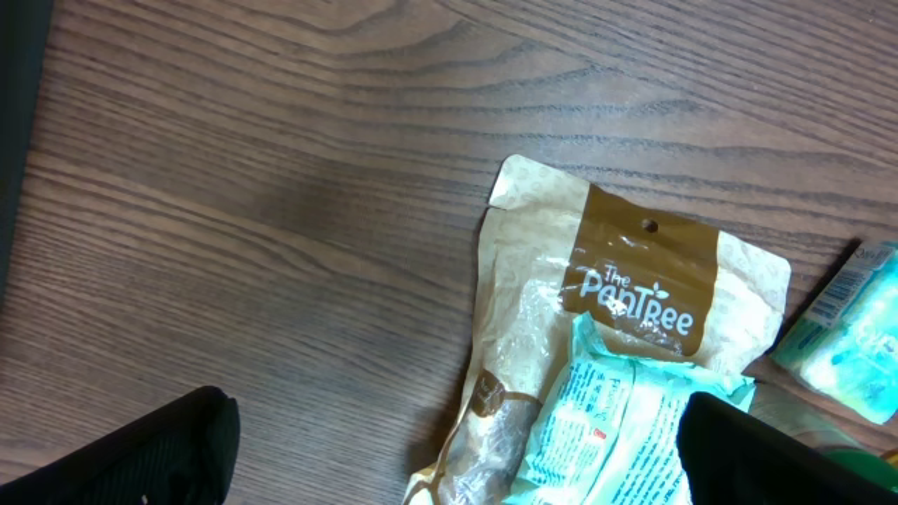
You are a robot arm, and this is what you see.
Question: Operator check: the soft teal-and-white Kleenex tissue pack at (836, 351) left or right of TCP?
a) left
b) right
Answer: b)

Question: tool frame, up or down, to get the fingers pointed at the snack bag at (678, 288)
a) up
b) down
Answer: b)

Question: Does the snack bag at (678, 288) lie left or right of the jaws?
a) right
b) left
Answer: a)

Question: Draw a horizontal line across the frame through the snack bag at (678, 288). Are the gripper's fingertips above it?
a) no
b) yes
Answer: a)

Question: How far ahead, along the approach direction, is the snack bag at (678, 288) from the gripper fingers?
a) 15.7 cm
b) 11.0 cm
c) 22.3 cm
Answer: b)

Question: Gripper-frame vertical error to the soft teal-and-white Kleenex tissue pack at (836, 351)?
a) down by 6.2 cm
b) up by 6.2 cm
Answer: a)

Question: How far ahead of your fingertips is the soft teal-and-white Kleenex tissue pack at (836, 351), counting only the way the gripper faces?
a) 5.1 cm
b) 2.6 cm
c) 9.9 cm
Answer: c)

